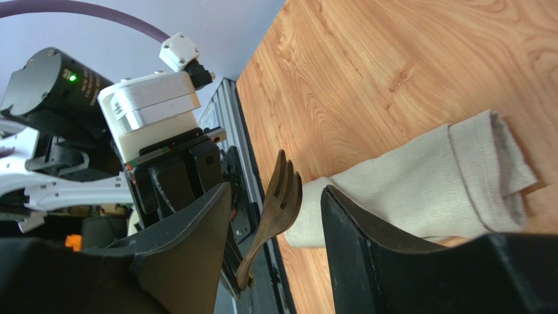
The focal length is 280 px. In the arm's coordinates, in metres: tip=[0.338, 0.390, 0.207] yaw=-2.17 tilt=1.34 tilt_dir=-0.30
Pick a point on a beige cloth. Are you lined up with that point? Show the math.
Beige cloth: pixel (440, 186)
Spot straight below the gripper: (418, 210)
Error right in the picture ≈ 0.023 m
Error up in the picture ≈ 0.017 m
Picture right, in the arm's axes = (cos(yaw), sin(yaw)) = (cos(-2.17), sin(-2.17)) = (-0.564, -0.826)
Picture up, in the arm's axes = (-sin(yaw), cos(yaw)) = (0.826, -0.564)
Move = error right * picture right + error up * picture up = 0.023 * (-0.564, -0.826) + 0.017 * (0.826, -0.564) = (0.001, -0.029) m
New position = tip + move = (0.338, 0.390) + (0.001, -0.029) = (0.339, 0.361) m
Distance to move = sqrt(0.001^2 + (-0.029)^2) = 0.029 m
Lined up (within 0.02 m)? 0.029 >= 0.02, so no
